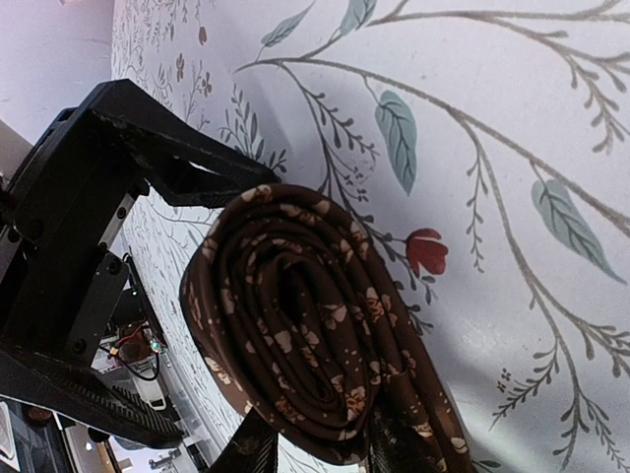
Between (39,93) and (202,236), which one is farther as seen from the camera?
(39,93)

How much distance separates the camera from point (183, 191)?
14.1 centimetres

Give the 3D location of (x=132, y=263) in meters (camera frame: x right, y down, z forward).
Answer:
(-0.341, 0.055, 0.558)

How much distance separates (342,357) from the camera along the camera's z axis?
7.8 centimetres

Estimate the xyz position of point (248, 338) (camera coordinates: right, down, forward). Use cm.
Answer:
(-1.6, 2.5, 7.6)

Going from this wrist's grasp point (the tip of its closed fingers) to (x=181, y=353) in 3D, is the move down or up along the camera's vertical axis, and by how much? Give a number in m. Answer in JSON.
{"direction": "down", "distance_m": 0.097}

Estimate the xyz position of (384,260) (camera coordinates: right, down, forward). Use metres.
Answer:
(0.017, 0.007, 0.084)

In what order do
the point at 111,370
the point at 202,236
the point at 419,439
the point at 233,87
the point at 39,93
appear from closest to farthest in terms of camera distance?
the point at 419,439 → the point at 233,87 → the point at 202,236 → the point at 39,93 → the point at 111,370

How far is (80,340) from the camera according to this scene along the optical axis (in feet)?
0.384

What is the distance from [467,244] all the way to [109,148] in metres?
0.133

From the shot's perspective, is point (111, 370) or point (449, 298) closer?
point (449, 298)

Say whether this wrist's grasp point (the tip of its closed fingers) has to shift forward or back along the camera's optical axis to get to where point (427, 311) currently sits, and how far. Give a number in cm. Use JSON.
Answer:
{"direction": "back", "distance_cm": 1.7}

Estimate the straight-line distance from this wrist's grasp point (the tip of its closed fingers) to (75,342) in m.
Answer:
0.106

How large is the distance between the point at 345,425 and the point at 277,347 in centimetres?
2.6

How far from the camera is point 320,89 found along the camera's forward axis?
8.7 cm

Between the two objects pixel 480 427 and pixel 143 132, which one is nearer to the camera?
pixel 480 427

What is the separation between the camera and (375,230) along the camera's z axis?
8.4cm

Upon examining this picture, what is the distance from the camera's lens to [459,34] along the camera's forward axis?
0.053 m

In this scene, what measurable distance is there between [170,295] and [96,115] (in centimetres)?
25.6

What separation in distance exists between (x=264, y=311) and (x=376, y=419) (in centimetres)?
4.0

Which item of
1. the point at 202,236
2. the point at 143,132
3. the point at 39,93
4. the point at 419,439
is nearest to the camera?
the point at 419,439

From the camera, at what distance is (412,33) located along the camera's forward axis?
6.1 cm

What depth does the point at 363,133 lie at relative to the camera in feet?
0.260

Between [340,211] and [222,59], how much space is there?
0.092m

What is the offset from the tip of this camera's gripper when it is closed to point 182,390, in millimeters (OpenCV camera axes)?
(-219, 202, 383)

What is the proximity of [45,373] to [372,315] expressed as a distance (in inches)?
3.62

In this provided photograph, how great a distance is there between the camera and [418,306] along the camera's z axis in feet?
0.257
